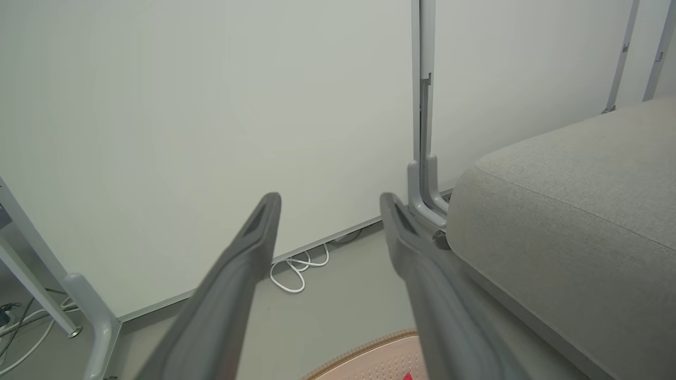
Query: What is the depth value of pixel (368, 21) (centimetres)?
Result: 64.6 cm.
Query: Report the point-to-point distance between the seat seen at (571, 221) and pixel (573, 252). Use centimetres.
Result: 4.5 cm.
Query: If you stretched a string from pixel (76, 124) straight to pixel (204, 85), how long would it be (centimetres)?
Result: 25.8 cm.
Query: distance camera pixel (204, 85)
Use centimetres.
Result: 55.5 cm.
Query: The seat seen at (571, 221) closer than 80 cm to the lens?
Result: Yes.
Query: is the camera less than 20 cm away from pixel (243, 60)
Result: No.
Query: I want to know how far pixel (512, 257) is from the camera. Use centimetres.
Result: 47.9 cm.
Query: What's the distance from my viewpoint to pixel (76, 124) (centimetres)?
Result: 48.8 cm.
